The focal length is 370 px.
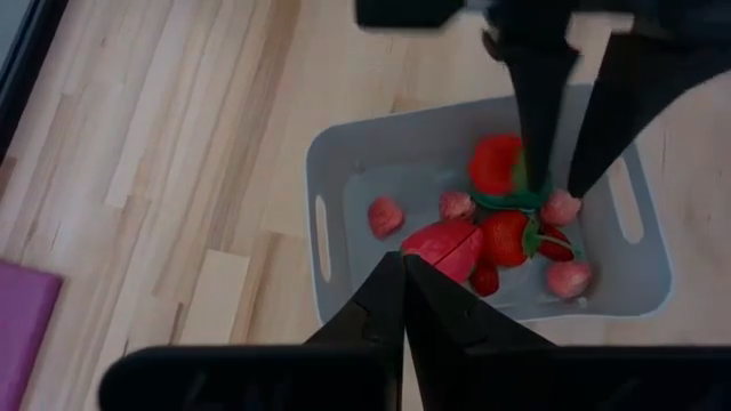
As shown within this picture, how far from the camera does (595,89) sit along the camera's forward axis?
168 millimetres

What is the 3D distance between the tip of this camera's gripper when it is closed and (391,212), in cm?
18.0

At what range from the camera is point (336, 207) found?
11.89 inches

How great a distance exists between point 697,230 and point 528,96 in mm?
225

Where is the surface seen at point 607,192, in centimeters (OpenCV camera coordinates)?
(16.9, -1.2, 26.0)

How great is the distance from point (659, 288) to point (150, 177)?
1.309 feet

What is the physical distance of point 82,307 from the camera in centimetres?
32.8

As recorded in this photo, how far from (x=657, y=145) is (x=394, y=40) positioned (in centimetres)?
23.5

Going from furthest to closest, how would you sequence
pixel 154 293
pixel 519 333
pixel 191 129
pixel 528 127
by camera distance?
pixel 191 129 > pixel 154 293 > pixel 528 127 > pixel 519 333

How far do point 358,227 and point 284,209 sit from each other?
67mm

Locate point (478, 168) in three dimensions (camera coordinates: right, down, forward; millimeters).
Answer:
(80, -30, 269)

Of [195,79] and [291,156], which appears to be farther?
[195,79]

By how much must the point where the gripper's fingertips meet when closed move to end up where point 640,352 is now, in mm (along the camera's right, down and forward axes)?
(16, -5, -75)

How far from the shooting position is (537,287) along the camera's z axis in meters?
0.277

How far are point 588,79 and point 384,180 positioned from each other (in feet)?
0.627

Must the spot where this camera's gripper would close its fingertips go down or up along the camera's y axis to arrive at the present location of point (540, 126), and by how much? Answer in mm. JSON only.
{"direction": "up", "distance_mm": 55}

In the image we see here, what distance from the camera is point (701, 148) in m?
0.282

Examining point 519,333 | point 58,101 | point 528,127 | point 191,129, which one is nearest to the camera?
point 519,333

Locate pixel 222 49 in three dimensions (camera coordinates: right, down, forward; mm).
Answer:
(-146, -159, 367)

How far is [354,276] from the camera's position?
11.74 inches

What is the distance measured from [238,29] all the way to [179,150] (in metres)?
0.136

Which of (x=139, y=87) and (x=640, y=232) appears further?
(x=139, y=87)

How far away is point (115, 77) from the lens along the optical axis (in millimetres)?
378

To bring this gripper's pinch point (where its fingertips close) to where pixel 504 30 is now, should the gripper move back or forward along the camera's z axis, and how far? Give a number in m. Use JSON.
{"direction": "forward", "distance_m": 0.027}

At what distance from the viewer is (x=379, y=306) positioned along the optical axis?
0.072m

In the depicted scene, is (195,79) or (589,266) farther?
(195,79)

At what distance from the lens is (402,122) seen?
247 mm
